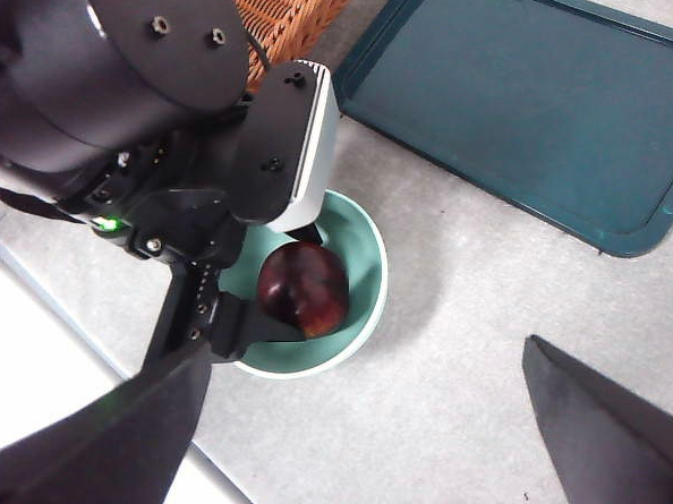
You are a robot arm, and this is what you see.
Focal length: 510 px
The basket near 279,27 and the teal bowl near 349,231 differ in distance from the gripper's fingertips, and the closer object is the teal bowl.
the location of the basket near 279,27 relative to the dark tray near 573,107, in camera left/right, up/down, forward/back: 0.208 m left, 0.062 m up and 0.017 m forward
